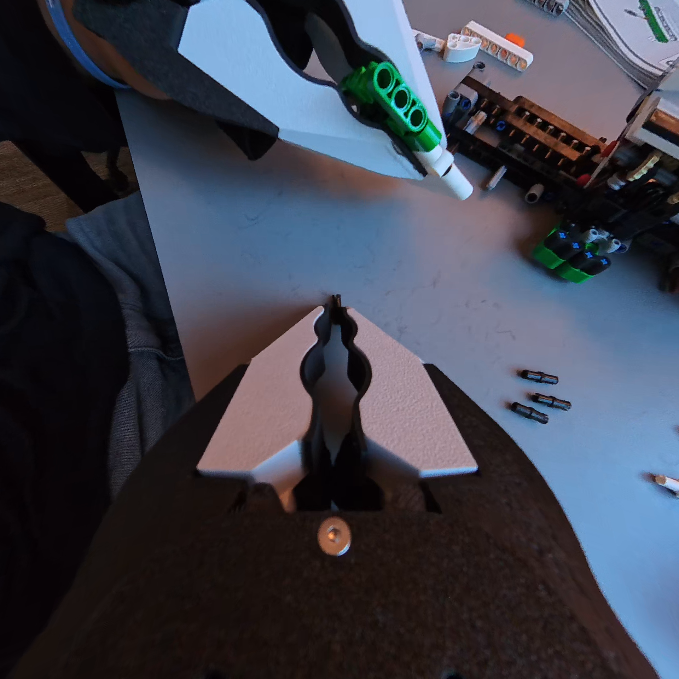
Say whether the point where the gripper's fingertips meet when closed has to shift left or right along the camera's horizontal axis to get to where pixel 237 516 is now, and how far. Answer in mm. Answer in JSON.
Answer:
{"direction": "left", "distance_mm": 18}

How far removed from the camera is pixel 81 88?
192 millimetres

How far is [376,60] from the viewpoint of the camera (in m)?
0.104

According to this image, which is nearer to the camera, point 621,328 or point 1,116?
point 621,328

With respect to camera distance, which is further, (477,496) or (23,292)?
(23,292)

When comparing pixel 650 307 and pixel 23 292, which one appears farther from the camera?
pixel 23 292

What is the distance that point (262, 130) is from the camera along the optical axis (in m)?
0.111

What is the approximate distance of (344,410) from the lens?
0.466 ft

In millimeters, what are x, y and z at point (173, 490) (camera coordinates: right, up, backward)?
(-35, -32, -60)

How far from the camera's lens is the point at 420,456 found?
6.7cm

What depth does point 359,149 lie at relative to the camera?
11.7 cm

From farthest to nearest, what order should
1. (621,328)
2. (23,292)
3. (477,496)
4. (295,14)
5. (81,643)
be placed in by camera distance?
1. (23,292)
2. (621,328)
3. (295,14)
4. (477,496)
5. (81,643)

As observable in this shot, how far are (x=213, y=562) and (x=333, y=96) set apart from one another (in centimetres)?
14.2

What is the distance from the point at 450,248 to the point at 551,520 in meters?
0.145

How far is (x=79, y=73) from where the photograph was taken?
0.601 ft

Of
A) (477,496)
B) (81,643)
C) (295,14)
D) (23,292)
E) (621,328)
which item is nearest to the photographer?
(81,643)

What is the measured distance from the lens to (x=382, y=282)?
0.161m

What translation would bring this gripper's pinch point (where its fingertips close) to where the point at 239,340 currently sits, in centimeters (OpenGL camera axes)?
(-5.1, -1.6, 0.3)

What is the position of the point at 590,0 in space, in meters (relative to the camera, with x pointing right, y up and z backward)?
(0.186, 0.252, -0.212)

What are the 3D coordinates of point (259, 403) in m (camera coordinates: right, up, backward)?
(-0.023, -0.018, -0.081)

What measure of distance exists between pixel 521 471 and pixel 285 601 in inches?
2.12

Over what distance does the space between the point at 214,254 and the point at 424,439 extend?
0.487 ft

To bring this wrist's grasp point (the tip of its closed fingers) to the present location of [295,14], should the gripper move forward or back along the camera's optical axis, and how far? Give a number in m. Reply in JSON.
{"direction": "back", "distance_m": 0.039}

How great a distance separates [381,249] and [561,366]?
0.115m

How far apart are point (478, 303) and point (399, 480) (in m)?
0.124

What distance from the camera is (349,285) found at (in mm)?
160

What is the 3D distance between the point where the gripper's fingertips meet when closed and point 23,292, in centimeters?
23.6
